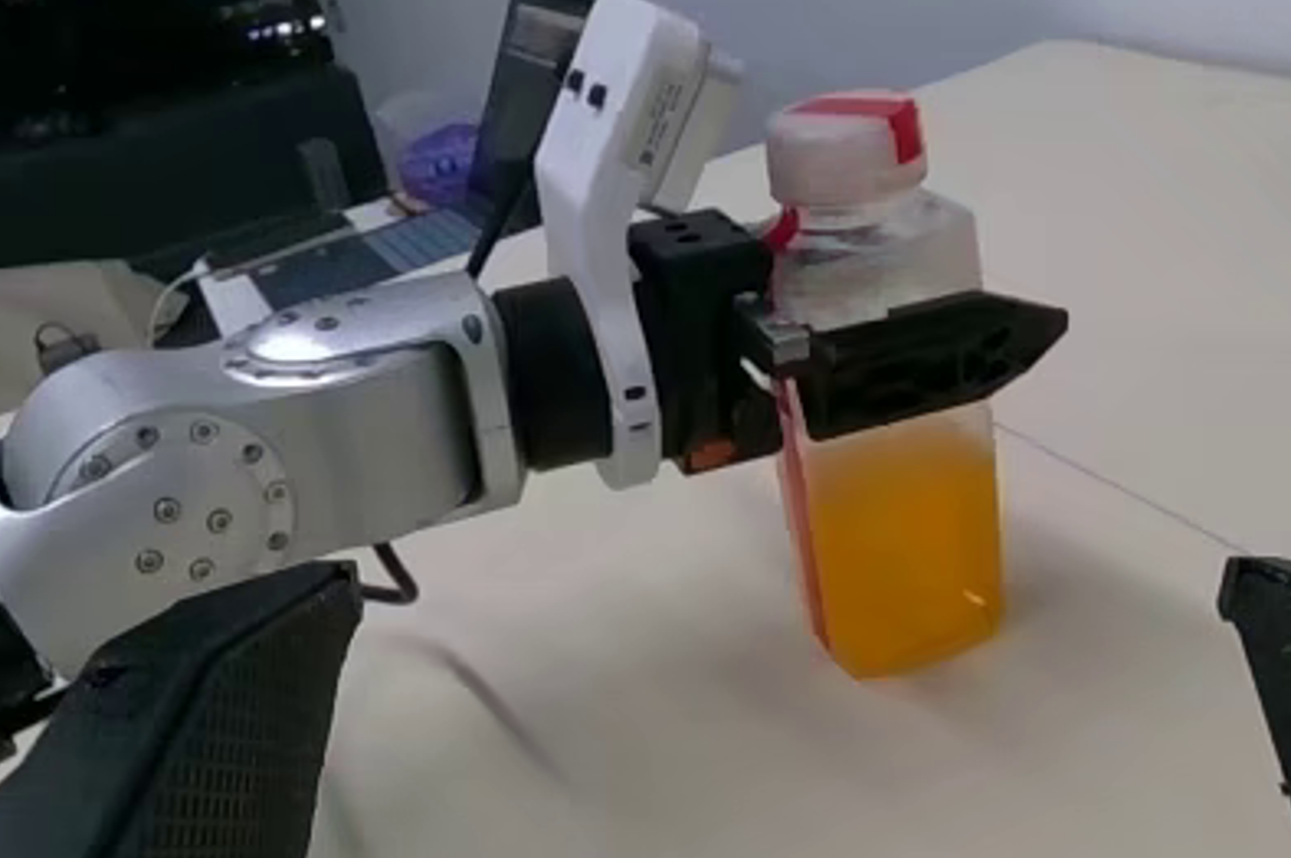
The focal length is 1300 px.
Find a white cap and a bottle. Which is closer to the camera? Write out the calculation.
White cap: pixel (850, 149), depth ≈ 29.7 cm
Bottle: pixel (892, 509), depth ≈ 32.9 cm
Depths: 29.7 < 32.9
Closer: white cap
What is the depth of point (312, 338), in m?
0.285
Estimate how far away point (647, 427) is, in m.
0.298
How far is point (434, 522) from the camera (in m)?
0.302
